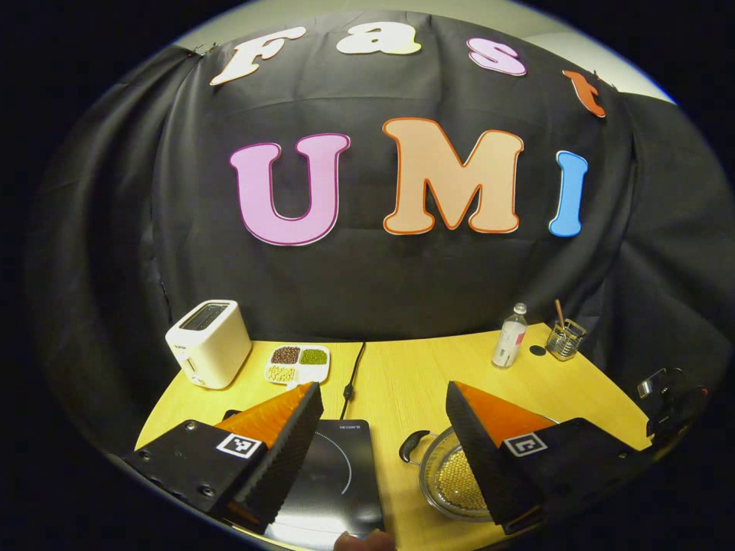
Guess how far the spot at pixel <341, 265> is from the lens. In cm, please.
It's 56.2 centimetres away.
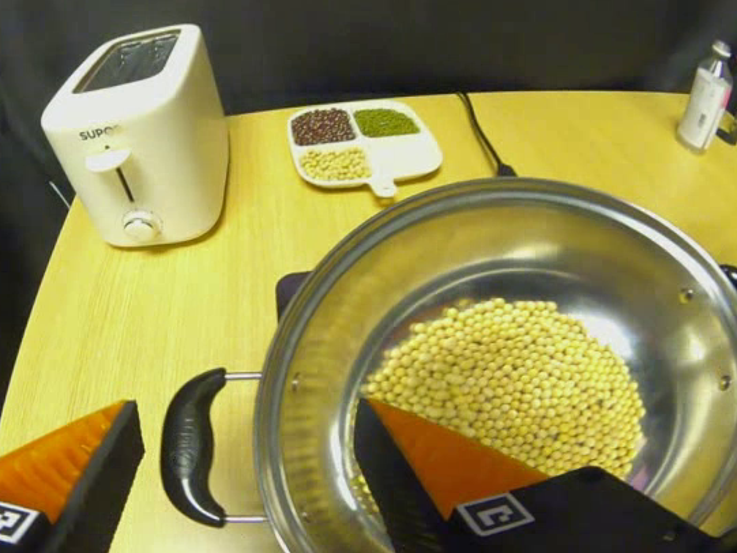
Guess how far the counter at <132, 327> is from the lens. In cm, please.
It's 29.9 centimetres away.
